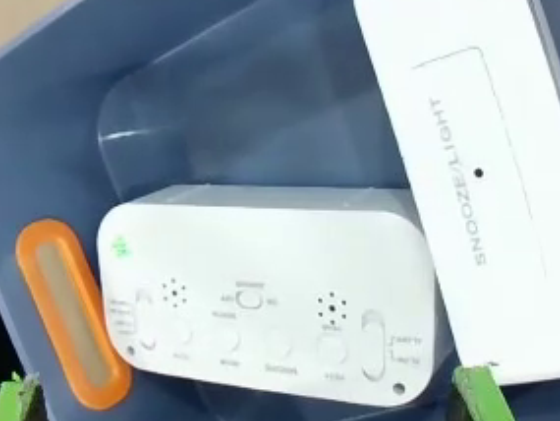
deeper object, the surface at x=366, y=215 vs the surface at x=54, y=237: the surface at x=54, y=237
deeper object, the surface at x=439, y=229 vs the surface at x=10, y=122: the surface at x=10, y=122
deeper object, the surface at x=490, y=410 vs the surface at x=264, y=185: the surface at x=264, y=185
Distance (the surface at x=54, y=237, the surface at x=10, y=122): 5cm
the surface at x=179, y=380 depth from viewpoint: 32cm
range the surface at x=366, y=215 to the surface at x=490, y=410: 11cm
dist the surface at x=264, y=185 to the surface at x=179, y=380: 10cm
